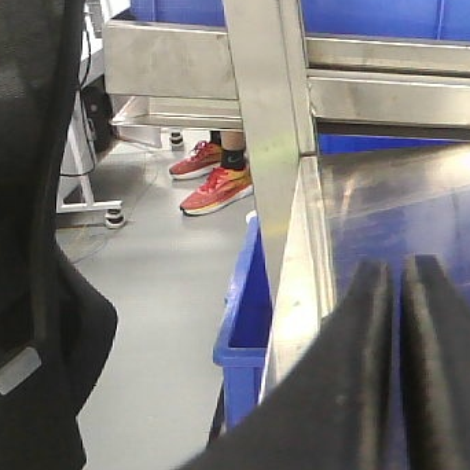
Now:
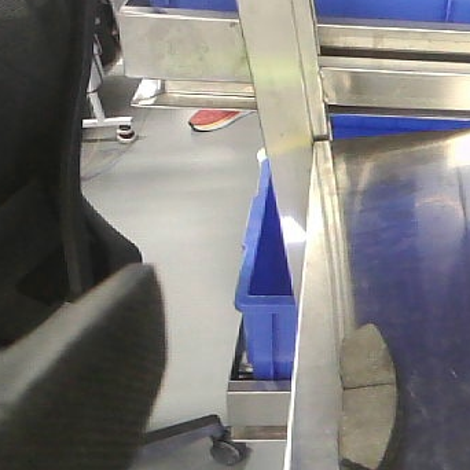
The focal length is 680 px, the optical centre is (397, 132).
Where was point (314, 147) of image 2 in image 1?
[300, 161]
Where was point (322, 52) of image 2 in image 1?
[310, 66]
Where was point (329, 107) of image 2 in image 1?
[316, 121]
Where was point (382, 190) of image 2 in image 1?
[371, 194]
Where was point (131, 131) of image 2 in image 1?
[120, 215]
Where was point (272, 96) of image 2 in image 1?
[257, 106]
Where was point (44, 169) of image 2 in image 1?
[18, 207]
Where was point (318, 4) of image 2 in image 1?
[307, 20]
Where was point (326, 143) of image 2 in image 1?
[313, 158]
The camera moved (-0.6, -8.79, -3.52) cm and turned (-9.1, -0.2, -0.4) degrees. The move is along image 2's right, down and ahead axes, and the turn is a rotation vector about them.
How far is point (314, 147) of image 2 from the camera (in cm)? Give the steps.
Same point in image 1: (300, 161)
Lens distortion: small
With the camera's turn undone = (300, 161) rotated by (9.1, 0.2, 0.4) degrees = (302, 52)
Shift in y = 52 - 147 = -95 px
Pixels from centre = 52 - 132 = -80 px
Depth = (focal length * move down - pixels from centre * move ahead) / shift = (680 * (-8.79) - (-80) * (-3.52)) / (-95) = (-5977.2 - 281.6) / (-95) = -6258.8 / (-95) = 65.9 cm
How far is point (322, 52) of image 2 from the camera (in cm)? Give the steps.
Same point in image 1: (310, 66)
Lens distortion: small
With the camera's turn undone = (310, 66) rotated by (9.1, 0.2, 0.4) degrees = (311, -46)
Shift in y = -46 - 52 = -98 px
Pixels from centre = -46 - 132 = -178 px
Depth = (focal length * move down - pixels from centre * move ahead) / shift = (680 * (-8.79) - (-178) * (-3.52)) / (-98) = (-5977.2 - 626.56) / (-98) = -6603.76 / (-98) = 67.4 cm
